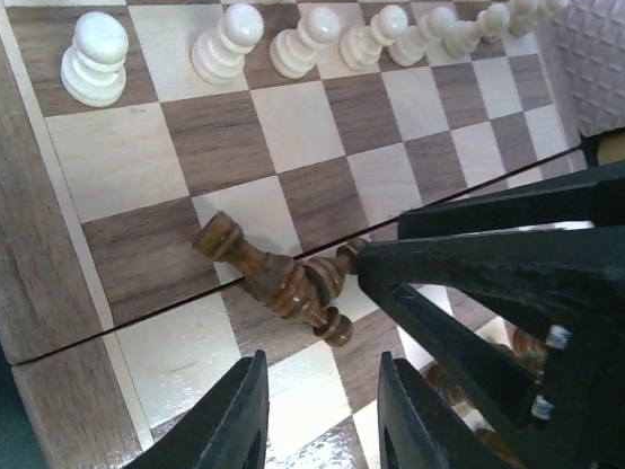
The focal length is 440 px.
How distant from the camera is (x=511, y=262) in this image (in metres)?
0.094

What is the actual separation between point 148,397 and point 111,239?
0.044 metres

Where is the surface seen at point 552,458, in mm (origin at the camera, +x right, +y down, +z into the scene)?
(54, 51, 99)

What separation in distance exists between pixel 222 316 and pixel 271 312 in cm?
1.6

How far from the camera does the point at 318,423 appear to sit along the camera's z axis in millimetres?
148

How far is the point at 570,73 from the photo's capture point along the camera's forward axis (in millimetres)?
296

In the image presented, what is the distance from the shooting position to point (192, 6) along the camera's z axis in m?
0.140

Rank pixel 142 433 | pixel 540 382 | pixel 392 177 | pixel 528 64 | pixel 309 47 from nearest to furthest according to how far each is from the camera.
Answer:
1. pixel 540 382
2. pixel 142 433
3. pixel 309 47
4. pixel 392 177
5. pixel 528 64

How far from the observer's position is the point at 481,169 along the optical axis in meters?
0.205

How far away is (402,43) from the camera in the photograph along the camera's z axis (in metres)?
0.176

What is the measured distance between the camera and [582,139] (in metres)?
0.306

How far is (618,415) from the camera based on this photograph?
0.083m

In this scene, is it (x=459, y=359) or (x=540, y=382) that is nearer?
(x=540, y=382)

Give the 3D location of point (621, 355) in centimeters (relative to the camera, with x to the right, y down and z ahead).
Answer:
(5.6, 2.2, 7.8)

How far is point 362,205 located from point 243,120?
54 mm

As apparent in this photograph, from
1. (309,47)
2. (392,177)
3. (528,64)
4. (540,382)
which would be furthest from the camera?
(528,64)

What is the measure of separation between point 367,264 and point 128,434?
0.082 metres

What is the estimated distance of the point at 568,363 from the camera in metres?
0.091

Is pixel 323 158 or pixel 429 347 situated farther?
pixel 323 158

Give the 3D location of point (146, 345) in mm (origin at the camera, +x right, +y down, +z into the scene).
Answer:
(-46, 31, 123)

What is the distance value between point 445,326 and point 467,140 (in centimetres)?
10.9

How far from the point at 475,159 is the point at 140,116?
0.147 meters

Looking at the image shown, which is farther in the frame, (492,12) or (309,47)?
(492,12)
